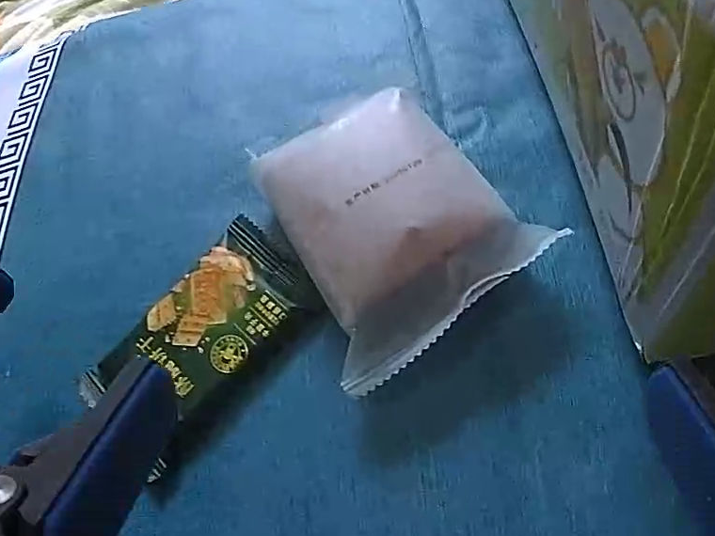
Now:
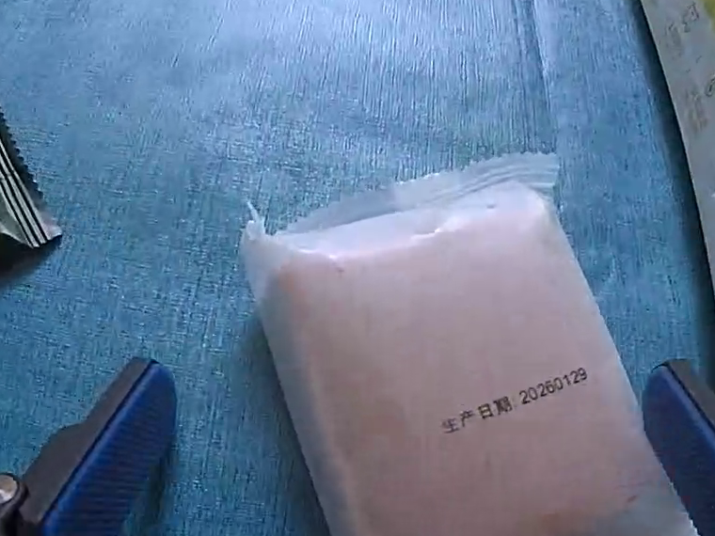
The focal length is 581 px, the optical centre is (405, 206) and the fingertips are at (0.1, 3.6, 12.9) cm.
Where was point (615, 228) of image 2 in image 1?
[485, 97]
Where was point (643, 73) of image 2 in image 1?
out of view
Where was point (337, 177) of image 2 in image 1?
[301, 127]
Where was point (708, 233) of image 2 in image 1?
[544, 76]
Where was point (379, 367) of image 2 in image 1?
[315, 191]
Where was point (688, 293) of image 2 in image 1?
[544, 120]
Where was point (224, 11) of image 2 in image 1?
[220, 65]
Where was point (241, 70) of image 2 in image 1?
[239, 95]
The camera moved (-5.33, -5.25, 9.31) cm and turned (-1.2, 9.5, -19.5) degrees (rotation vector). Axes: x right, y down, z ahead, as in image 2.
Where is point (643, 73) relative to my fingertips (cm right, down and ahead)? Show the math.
Same point in image 1: out of view, so can't triangulate
Estimated depth ≈ 20.4 cm
Right of the camera ≈ 9.1 cm
Down from the camera ≈ -5.1 cm
Offset = (right, down, depth) - fingertips = (9.1, -5.1, 20.4) - (0.1, 3.6, 12.9) = (9.0, -8.7, 7.5) cm
Is that point where the fingertips would close? no
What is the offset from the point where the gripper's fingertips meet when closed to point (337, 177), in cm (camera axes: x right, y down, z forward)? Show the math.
Same point in image 1: (301, 127)
Lens distortion: small
Without the rotation = (301, 127) rotated by (1.2, -9.5, 19.5) degrees = (236, 63)
Disparity in y = 63 - 177 = -114 px
Pixels from centre = 63 - 206 = -143 px
Depth = (focal length * move down - pixels from centre * move ahead) / disparity = (581 * (-5.25) - (-143) * 9.31) / (-114) = (-3050.25 - (-1331.33)) / (-114) = -1718.92 / (-114) = 15.1 cm
Right of the camera = (x - centre x) * depth / focal length = (337 - 405) * 15.1 / 581 = -1.8 cm
Down from the camera = (y - centre y) * depth / focal length = (177 - 206) * 15.1 / 581 = -0.8 cm
Offset = (right, down, depth) - fingertips = (-1.8, -0.8, 15.1) - (0.1, 3.6, 12.9) = (-1.9, -4.4, 2.2) cm
Is that point where the fingertips would close? no
